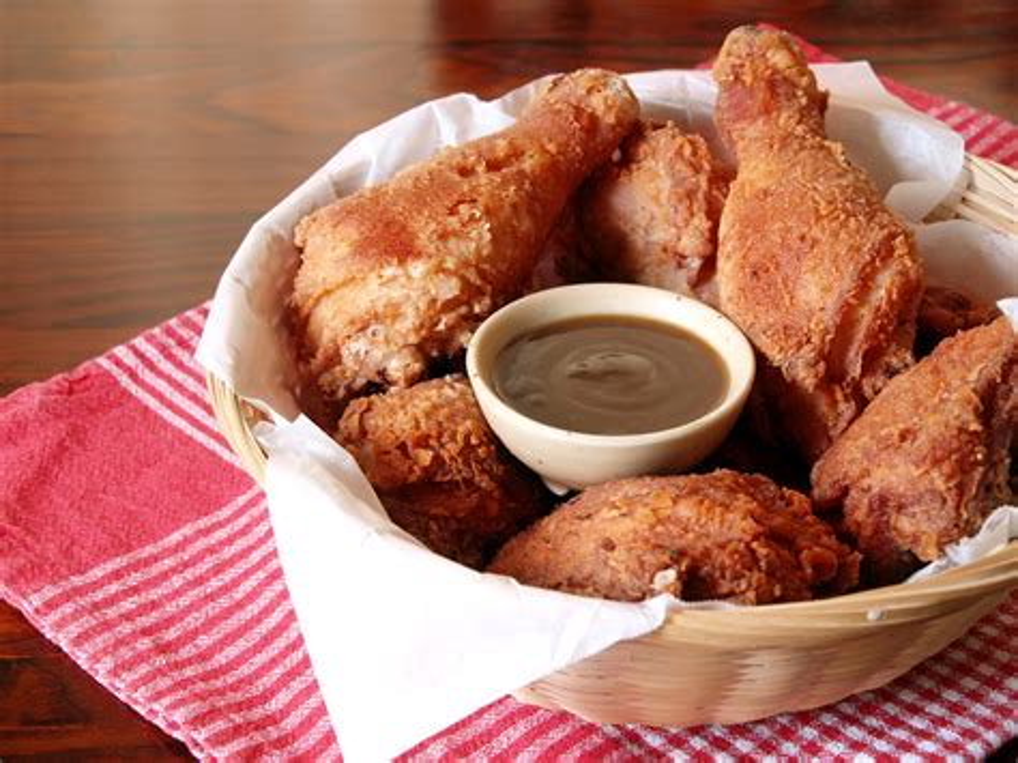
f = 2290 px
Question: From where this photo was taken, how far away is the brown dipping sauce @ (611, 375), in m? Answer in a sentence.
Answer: The z-distance from the camera to the brown dipping sauce @ (611, 375) is 0.621 meters.

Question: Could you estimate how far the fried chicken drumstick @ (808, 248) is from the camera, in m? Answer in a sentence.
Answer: The camera is separated from the fried chicken drumstick @ (808, 248) by 0.613 meters.

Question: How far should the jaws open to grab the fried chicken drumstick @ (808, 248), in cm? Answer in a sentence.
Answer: The fried chicken drumstick @ (808, 248) measures 5.1 centimeters across.

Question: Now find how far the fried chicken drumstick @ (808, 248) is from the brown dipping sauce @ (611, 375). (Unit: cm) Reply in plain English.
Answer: Straight-line distance, the brown dipping sauce @ (611, 375) to the fried chicken drumstick @ (808, 248): 6.3 centimeters.

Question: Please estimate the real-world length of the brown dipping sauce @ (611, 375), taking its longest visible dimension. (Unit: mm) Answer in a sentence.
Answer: The longest side of the brown dipping sauce @ (611, 375) is approximately 63 millimeters.

